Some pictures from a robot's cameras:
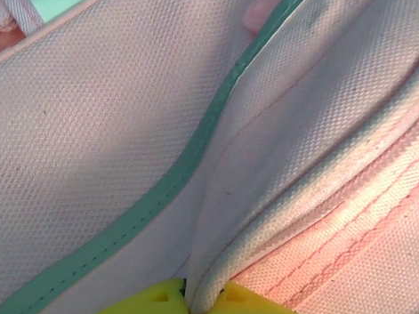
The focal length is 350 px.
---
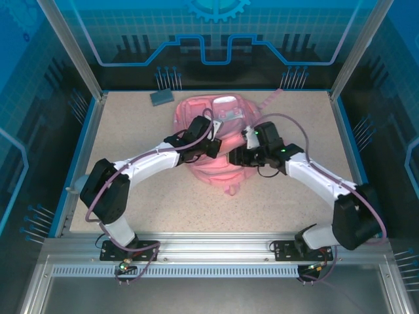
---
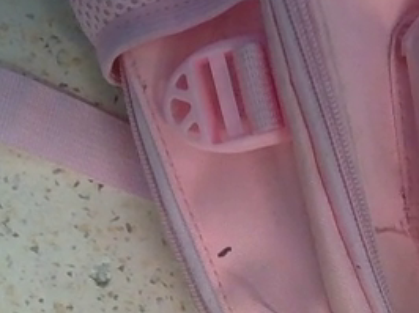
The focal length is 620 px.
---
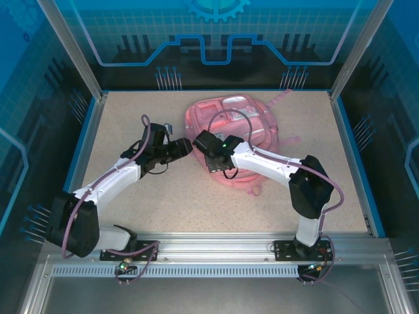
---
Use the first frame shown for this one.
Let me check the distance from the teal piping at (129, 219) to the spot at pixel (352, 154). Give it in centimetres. Around 7.9 cm.
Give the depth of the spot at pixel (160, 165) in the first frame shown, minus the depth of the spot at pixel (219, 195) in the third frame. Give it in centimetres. -5.8 cm.
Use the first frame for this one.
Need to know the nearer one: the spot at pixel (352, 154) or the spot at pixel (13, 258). The spot at pixel (352, 154).
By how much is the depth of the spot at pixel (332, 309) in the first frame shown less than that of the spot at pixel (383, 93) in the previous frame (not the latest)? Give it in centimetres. 7.3 cm.
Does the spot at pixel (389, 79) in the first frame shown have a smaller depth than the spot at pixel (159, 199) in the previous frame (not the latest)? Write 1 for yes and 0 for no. 1
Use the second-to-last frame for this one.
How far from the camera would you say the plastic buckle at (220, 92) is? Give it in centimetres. Around 17.8 cm.
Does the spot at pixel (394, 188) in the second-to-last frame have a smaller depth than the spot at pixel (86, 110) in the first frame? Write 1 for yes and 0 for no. 0
